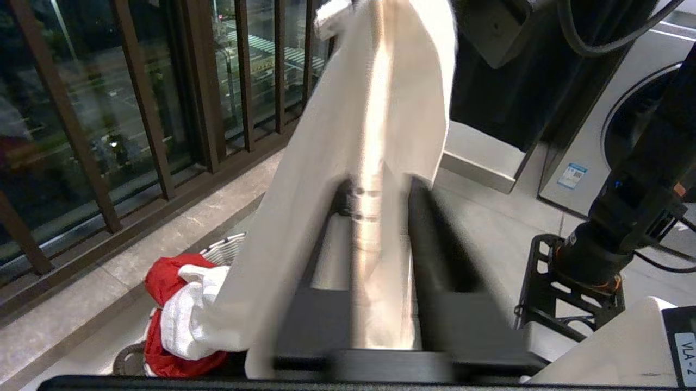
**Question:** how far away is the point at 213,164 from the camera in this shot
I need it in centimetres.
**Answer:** Somewhere near 84.9 cm.

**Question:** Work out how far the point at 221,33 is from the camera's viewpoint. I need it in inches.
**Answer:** Approximately 29.2 in.

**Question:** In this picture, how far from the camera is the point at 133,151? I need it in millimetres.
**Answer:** About 686 mm from the camera.

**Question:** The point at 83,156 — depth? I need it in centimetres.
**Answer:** Maybe 57.6 cm.

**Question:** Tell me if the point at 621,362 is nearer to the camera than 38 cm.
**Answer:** Yep

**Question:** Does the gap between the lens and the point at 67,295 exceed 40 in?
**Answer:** Nope

